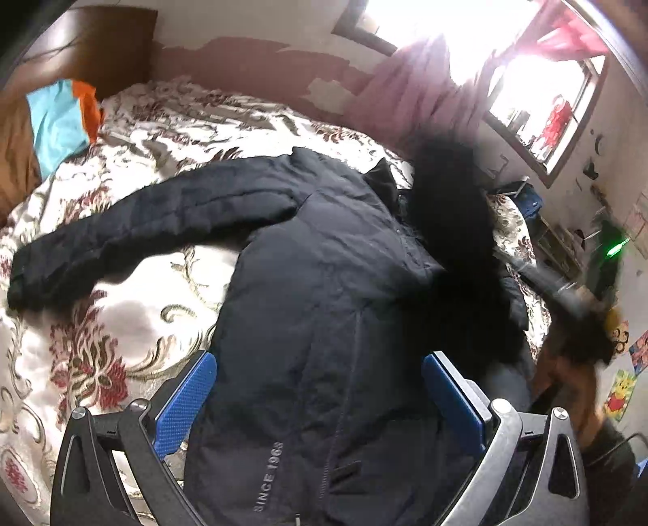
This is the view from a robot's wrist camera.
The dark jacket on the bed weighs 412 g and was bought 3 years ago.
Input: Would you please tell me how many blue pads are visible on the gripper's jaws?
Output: There are two blue pads visible on the gripper's jaws.
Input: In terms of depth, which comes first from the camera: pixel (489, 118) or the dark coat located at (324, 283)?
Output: the dark coat located at (324, 283)
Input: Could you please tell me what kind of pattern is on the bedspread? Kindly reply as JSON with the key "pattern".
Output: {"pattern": "floral"}
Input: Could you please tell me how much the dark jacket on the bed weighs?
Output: The dark jacket weighs 412 g.
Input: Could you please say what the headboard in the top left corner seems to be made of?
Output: The headboard seems to be made of wood.
